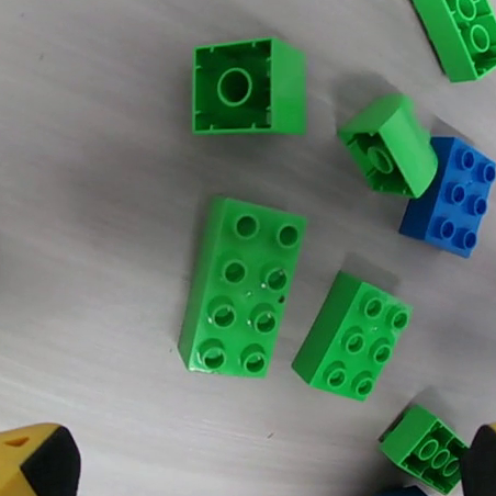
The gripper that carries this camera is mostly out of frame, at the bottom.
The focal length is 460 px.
Measured only along the gripper's pointing direction, how far away from the fingertips is the smaller green brick at column 347, row 349 (mm)?
82 millimetres

What is the distance that the fingertips are from the blue brick at column 443, row 217 (mm)?
141 millimetres

Is the smaller green brick at column 347, row 349 located on the left relative to the gripper in this image?
no

